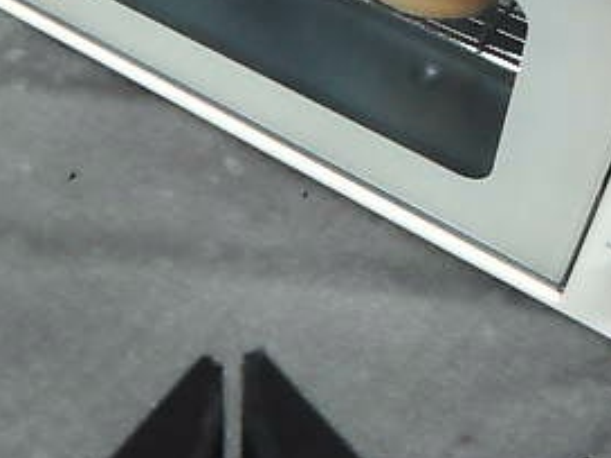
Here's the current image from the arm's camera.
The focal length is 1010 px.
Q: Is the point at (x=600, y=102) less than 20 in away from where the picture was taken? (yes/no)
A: yes
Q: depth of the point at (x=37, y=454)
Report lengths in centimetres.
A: 36.1 cm
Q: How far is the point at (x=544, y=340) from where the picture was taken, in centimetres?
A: 38.7 cm
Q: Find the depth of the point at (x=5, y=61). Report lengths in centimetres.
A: 45.5 cm
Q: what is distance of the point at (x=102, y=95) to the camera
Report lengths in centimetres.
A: 44.6 cm
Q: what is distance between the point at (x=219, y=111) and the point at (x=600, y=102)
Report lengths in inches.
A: 6.8 in
